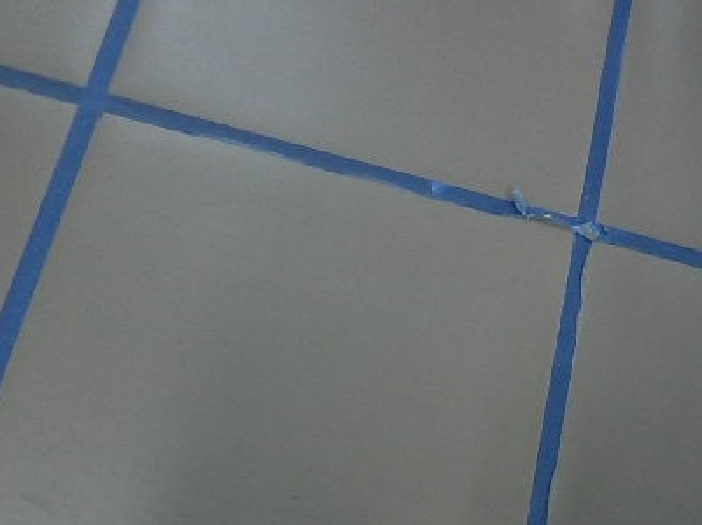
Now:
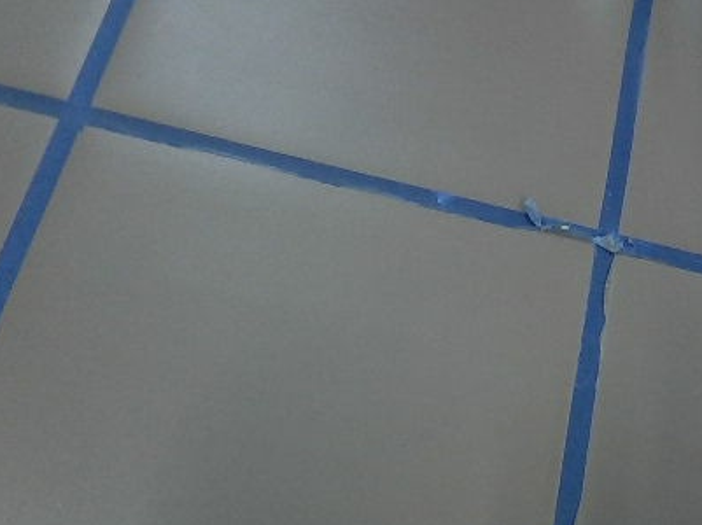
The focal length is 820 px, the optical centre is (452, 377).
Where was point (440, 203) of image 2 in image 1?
[434, 191]
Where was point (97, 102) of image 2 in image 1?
[113, 89]
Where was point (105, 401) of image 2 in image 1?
[132, 375]
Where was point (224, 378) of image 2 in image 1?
[240, 355]
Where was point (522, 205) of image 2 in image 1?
[509, 194]
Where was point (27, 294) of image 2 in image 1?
[55, 275]
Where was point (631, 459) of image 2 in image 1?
[602, 428]
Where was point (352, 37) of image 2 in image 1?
[352, 29]
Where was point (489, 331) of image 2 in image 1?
[478, 312]
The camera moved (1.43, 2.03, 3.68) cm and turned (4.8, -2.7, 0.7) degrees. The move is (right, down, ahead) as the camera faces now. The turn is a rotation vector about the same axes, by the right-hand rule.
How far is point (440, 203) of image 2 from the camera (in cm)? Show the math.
Same point in image 1: (434, 191)
Lens distortion: small
Corrected for the turn = (434, 191) rotated by (-4.8, 2.7, -0.7) degrees = (471, 262)
Disparity in y = 262 - 203 = 59 px
Pixels from centre = 262 - 377 = -115 px
Depth = (focal length · move down - pixels from centre · move ahead) / disparity = (820 · 2.03 - (-115) · 3.68) / 59 = (1664.6 - (-423.2)) / 59 = 2087.8 / 59 = 35.4 cm
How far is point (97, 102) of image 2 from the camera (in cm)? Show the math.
Same point in image 1: (113, 89)
Lens distortion: small
Corrected for the turn = (113, 89) rotated by (-4.8, 2.7, -0.7) degrees = (162, 172)
Disparity in y = 172 - 102 = 70 px
Pixels from centre = 172 - 377 = -205 px
Depth = (focal length · move down - pixels from centre · move ahead) / disparity = (820 · 2.03 - (-205) · 3.68) / 70 = (1664.6 - (-754.4)) / 70 = 2419 / 70 = 34.6 cm
